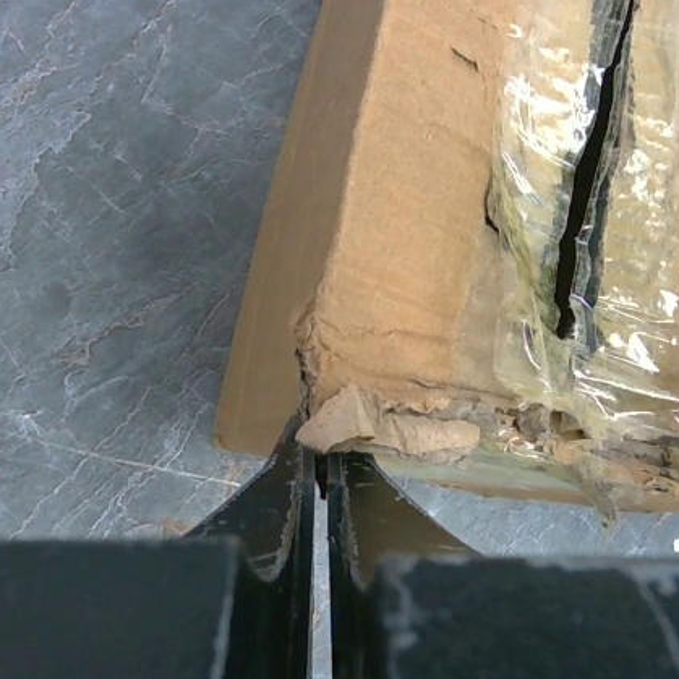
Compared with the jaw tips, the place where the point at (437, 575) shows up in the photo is lower.
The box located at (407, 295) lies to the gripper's right.
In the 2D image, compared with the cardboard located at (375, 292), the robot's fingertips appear lower.
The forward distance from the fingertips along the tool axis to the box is 0.3 inches.
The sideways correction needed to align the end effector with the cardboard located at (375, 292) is 0.4 inches to the right.
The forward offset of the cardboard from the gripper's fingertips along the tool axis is 0.3 inches.
